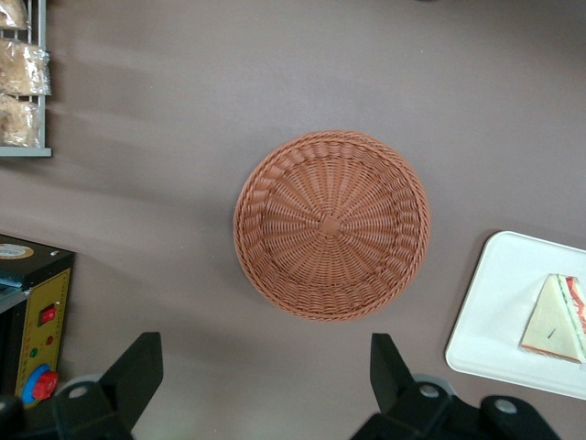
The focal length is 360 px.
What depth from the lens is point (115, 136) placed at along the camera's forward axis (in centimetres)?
55.3

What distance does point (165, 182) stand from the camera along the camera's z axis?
22.37 inches

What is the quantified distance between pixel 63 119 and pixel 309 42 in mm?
397

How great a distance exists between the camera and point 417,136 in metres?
0.561

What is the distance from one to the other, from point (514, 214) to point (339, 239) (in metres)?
0.297

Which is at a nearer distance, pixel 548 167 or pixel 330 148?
pixel 330 148

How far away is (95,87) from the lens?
539mm

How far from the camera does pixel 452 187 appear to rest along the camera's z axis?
57.8 centimetres

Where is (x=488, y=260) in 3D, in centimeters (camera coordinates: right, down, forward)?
(32.8, 6.1, 60.1)

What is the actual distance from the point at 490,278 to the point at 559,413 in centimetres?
31.1

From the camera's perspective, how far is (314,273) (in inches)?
23.06

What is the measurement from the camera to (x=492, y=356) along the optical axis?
0.636m

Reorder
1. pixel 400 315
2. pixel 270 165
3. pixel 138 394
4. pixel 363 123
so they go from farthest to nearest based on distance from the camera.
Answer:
pixel 400 315
pixel 363 123
pixel 270 165
pixel 138 394

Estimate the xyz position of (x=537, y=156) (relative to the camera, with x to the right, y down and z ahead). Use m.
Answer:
(0.392, -0.111, 0.571)

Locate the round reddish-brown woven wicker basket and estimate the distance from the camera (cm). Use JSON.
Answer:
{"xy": [330, 225], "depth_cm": 56.8}

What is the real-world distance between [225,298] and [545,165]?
572mm

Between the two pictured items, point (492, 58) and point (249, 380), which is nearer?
point (492, 58)

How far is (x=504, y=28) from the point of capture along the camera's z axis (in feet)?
1.750
